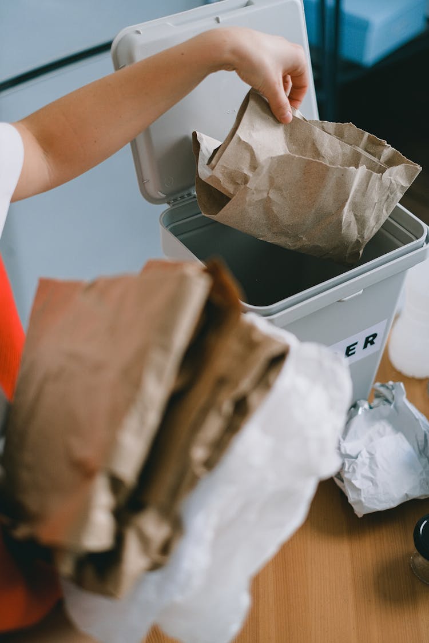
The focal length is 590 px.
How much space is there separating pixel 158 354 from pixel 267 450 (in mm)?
100

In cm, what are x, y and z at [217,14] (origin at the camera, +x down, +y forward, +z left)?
(-45, 87, 0)

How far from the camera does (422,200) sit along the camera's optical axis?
1.79 meters

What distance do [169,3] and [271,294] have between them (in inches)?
24.8

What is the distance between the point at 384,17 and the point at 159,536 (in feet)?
5.11

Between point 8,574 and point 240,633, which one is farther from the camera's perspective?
point 240,633

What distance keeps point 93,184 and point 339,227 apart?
0.68 metres

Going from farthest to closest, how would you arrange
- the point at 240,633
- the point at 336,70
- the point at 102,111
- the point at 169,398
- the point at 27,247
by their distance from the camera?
1. the point at 336,70
2. the point at 27,247
3. the point at 240,633
4. the point at 102,111
5. the point at 169,398

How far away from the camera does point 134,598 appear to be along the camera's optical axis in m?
0.36

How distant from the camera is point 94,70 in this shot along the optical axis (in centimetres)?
116

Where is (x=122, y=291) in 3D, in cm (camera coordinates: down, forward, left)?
(-2, 34, 5)

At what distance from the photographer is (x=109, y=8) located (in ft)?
3.63

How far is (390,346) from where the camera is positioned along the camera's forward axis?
46.4 inches

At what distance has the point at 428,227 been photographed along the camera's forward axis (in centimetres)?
86

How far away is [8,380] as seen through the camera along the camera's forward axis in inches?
23.3

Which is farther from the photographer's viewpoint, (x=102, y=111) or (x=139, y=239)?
(x=139, y=239)

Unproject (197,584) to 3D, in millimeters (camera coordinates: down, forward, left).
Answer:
(158, 353, 10)

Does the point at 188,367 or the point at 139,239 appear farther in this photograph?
the point at 139,239

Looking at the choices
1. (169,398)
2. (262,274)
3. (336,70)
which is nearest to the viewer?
(169,398)

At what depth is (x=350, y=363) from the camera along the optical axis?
0.97m

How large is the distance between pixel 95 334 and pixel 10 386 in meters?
0.29

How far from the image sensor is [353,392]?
1.04 meters

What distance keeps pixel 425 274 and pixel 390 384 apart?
0.75 feet
